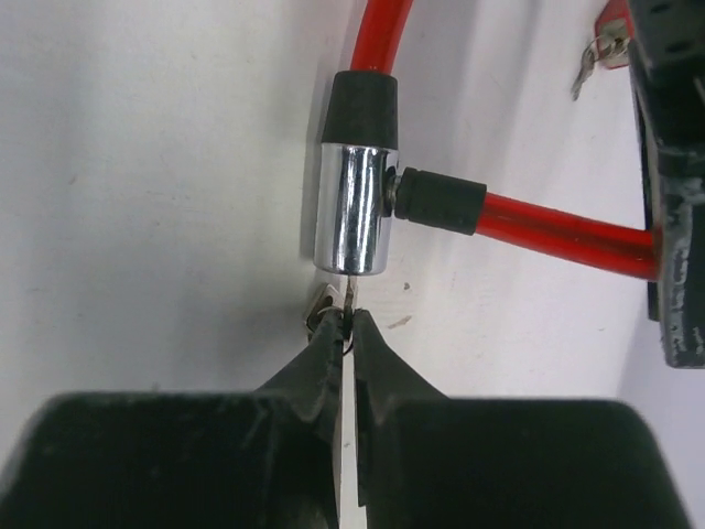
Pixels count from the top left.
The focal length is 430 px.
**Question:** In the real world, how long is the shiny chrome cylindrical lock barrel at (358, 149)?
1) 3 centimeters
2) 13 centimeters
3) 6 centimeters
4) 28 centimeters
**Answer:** 3

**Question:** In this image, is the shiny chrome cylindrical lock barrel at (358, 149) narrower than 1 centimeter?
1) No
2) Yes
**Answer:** 1

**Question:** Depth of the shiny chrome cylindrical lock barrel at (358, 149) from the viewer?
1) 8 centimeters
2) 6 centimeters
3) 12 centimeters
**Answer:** 3

